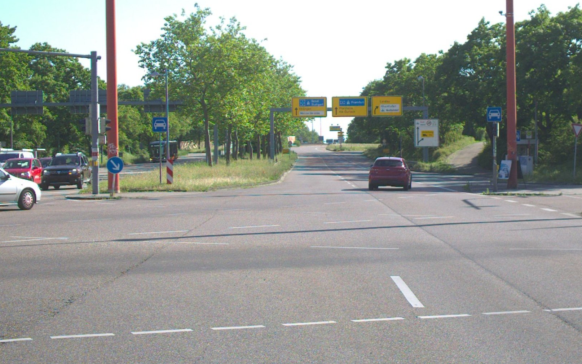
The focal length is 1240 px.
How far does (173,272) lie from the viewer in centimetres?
1605

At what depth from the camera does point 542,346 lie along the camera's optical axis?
10186 mm

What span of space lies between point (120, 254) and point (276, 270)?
342 cm

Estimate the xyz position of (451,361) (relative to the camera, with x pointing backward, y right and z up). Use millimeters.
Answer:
(-9500, 1232, -1369)

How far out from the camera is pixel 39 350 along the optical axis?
33.1ft

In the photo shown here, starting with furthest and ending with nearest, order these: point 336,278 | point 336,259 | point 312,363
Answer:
1. point 336,259
2. point 336,278
3. point 312,363

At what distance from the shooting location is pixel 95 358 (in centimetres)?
970

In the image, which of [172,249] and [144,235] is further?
[144,235]

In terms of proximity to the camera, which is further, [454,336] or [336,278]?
[336,278]

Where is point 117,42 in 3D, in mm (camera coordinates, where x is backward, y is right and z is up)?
(-47885, -6736, 5378)

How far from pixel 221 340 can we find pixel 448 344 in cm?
191

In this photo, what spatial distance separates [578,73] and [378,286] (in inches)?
2440

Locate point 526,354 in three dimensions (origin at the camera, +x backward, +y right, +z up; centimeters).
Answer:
(-985, 187, -136)

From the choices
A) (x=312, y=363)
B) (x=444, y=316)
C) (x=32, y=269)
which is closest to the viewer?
(x=312, y=363)

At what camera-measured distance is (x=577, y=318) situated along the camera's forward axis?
39.1 ft

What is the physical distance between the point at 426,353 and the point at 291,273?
6240 mm

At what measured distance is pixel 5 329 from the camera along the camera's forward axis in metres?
11.3

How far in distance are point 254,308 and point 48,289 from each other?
9.63 ft

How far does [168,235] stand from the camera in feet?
76.2

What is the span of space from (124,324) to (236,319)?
1.05 m

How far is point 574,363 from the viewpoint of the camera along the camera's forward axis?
9.43 meters

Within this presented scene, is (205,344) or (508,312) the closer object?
(205,344)

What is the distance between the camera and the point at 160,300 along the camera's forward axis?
13.1 metres
